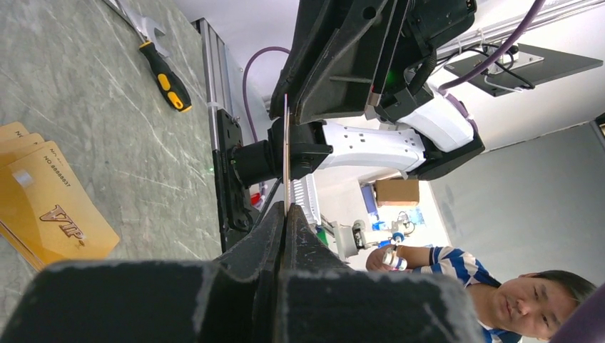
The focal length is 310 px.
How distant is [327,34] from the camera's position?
0.186 metres

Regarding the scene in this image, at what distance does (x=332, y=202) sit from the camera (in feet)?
8.430

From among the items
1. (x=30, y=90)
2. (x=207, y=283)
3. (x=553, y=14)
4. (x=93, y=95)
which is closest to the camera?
(x=207, y=283)

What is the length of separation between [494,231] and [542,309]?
5.874 ft

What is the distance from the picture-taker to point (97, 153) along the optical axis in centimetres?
25.1

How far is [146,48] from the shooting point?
1.116 ft

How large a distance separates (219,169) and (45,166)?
0.253 metres

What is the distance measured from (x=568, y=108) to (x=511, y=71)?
6.791ft

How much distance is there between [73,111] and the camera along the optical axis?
0.790 ft

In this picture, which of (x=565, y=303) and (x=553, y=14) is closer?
(x=553, y=14)

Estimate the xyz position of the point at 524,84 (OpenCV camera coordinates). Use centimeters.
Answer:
(46.2, -18.4, 63.3)

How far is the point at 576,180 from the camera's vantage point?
242.3 centimetres

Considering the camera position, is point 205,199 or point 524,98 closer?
point 205,199

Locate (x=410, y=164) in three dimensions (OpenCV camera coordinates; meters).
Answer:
(0.185, -0.015, 0.524)

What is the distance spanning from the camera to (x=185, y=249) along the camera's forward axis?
0.325 metres

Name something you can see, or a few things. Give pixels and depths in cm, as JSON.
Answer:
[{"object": "person", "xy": [500, 300], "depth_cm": 96.8}, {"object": "brown box", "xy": [396, 192], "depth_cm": 254.7}, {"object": "grey wall", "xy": [513, 206], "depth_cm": 247.5}]

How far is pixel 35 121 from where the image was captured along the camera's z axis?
0.209 metres

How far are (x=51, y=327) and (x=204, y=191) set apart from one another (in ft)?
1.251
